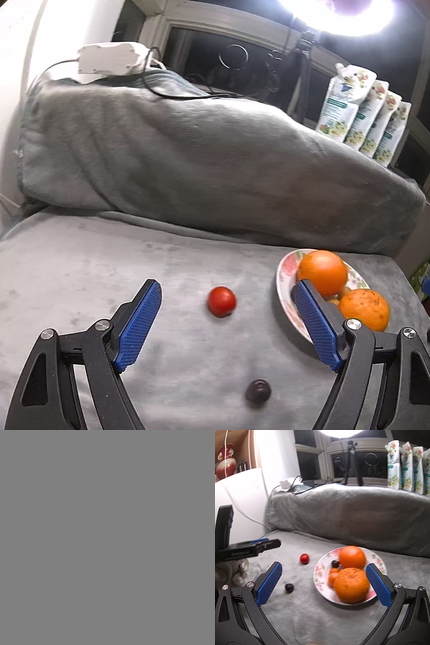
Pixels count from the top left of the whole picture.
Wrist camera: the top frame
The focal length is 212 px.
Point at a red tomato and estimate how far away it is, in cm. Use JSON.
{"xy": [221, 302], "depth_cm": 21.7}
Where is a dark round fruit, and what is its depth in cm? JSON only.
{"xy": [257, 392], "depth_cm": 14.6}
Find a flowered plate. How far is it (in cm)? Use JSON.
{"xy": [283, 272], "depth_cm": 27.1}
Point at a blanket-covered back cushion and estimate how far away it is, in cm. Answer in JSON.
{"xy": [199, 162], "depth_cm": 25.6}
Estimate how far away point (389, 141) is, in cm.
44.2
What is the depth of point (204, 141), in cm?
24.0
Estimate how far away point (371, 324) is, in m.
0.179
